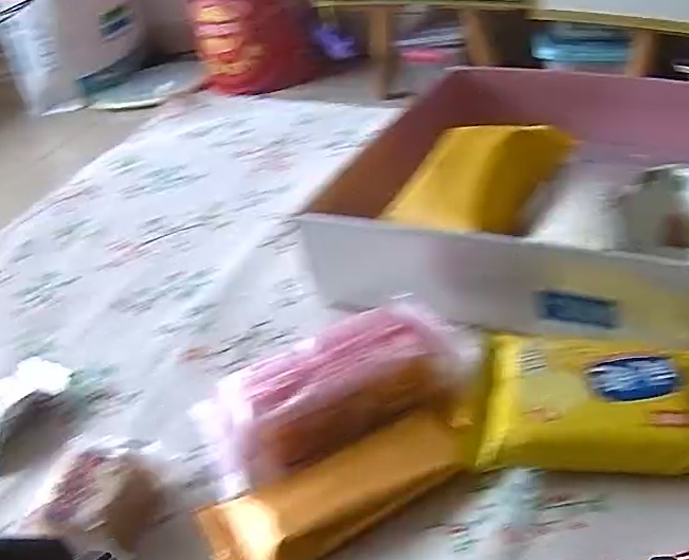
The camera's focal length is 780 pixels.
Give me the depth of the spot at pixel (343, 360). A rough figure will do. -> The camera is 0.29 m from the spot at pixel (343, 360).
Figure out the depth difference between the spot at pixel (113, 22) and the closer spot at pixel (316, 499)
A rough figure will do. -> I'd say 1.44 m.
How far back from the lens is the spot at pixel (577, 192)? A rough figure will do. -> About 0.34 m.
